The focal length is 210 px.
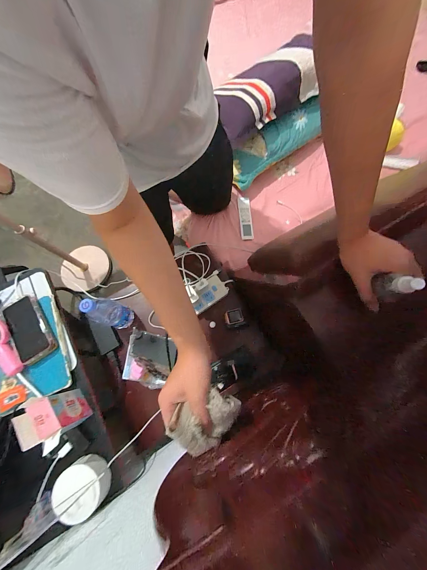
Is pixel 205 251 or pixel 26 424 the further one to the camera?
pixel 205 251

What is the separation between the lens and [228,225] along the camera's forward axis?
0.861 m

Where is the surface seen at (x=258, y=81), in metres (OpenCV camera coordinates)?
(0.149, -0.674, 0.712)

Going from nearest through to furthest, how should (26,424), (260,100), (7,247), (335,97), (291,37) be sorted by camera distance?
(335,97) < (26,424) < (260,100) < (291,37) < (7,247)

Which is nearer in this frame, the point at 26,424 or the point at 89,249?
the point at 26,424

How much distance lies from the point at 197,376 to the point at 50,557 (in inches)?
15.35

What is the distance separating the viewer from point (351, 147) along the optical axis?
0.278 metres

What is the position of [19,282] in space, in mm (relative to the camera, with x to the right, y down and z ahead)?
(-519, -6, 572)

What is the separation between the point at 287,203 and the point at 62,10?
0.861 metres

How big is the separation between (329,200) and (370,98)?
2.152 feet

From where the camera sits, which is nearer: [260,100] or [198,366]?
[198,366]

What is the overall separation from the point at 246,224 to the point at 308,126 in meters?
0.441

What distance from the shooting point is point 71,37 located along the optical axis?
0.156 m

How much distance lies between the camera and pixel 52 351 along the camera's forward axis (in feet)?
1.674

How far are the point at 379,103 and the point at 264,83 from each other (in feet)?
2.162

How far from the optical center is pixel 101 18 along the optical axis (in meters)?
0.159

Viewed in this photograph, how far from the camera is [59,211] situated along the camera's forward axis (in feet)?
5.167

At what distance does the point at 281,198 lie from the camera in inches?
35.08

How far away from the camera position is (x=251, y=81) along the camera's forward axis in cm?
71.5

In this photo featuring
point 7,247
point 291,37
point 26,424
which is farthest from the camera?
point 7,247

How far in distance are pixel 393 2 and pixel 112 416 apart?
80.6 cm

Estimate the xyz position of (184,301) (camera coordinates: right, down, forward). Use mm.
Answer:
(-48, 27, 359)

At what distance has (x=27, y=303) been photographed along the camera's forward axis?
21.19 inches
